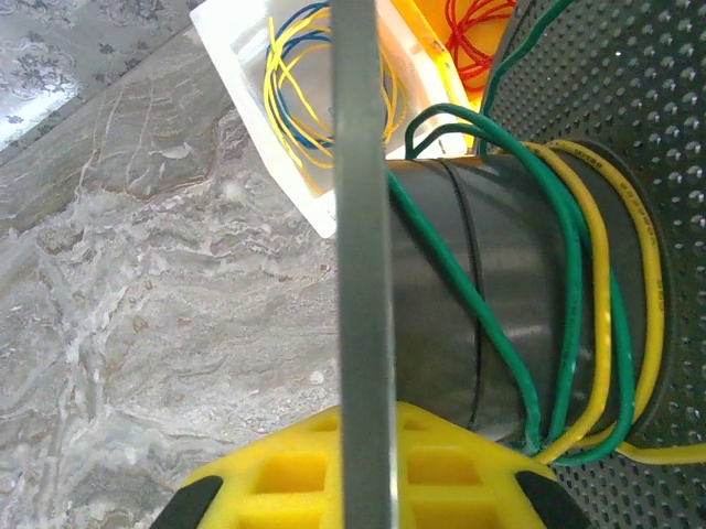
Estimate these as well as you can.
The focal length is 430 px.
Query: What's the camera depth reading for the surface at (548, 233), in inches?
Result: The distance between the camera and the surface at (548, 233) comes out to 4 inches.
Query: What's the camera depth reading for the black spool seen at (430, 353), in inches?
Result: The distance between the camera and the black spool seen at (430, 353) comes out to 3 inches.
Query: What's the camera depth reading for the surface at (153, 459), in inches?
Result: The distance between the camera and the surface at (153, 459) comes out to 14 inches.
